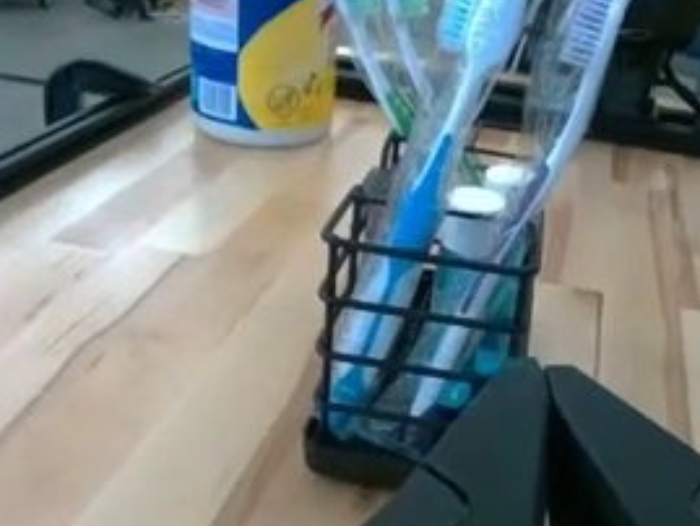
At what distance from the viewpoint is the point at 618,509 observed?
0.224ft

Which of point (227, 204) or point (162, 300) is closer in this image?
point (162, 300)

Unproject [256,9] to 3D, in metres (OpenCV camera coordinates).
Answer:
(-0.068, -0.192, 0.648)

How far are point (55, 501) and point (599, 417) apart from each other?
312 mm

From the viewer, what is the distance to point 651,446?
77 millimetres

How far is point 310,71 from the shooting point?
68.8 centimetres

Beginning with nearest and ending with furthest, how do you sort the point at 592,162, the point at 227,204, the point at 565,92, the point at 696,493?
the point at 696,493, the point at 565,92, the point at 227,204, the point at 592,162

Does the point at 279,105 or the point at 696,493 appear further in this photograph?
the point at 279,105

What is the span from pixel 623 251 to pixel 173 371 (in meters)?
0.32

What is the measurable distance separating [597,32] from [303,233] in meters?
0.31

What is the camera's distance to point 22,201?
0.58m

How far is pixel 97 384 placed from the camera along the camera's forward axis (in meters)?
0.42

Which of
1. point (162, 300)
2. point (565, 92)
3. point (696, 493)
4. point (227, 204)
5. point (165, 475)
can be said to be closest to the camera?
point (696, 493)

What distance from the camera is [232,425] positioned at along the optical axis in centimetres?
39.5

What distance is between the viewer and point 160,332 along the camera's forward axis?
459 mm

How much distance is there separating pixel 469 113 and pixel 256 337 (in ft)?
0.71

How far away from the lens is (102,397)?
16.19 inches

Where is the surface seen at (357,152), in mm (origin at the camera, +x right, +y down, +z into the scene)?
(9, -92, 708)

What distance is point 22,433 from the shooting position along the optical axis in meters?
0.39

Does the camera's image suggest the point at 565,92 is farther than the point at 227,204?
No

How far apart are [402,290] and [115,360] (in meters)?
0.18

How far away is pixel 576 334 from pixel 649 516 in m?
0.42

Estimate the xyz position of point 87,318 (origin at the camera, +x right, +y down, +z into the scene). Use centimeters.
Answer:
(-13.7, 2.9, 46.9)
